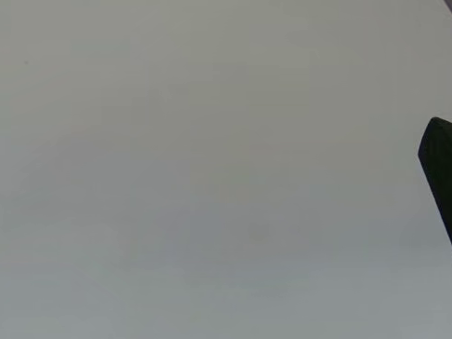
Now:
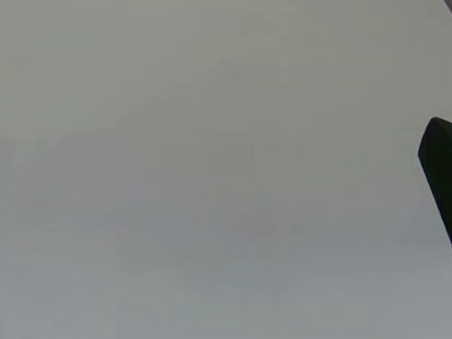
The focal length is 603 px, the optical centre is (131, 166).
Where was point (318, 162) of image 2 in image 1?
[317, 162]
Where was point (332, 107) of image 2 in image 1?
[331, 107]
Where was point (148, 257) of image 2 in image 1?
[147, 257]
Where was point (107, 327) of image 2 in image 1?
[106, 326]
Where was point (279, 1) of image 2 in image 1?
[279, 1]
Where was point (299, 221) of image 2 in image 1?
[297, 220]
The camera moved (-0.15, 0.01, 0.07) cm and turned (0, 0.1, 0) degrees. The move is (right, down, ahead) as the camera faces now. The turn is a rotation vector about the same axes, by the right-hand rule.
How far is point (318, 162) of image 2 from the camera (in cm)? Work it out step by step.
Same point in image 1: (317, 162)
Lens distortion: small
With the camera's turn undone = (317, 162) rotated by (0, -0.1, 0) degrees = (316, 162)
Parallax in x = 316 - 318 = -2 px, too small to triangulate
Estimated depth: about 42.6 cm
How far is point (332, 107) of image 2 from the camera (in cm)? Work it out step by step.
Same point in image 1: (331, 107)
Lens distortion: small
With the camera's turn undone = (331, 107) rotated by (0, -0.1, 0) degrees = (330, 107)
Parallax in x = 330 - 332 = -2 px, too small to triangulate
Estimated depth: about 47.1 cm
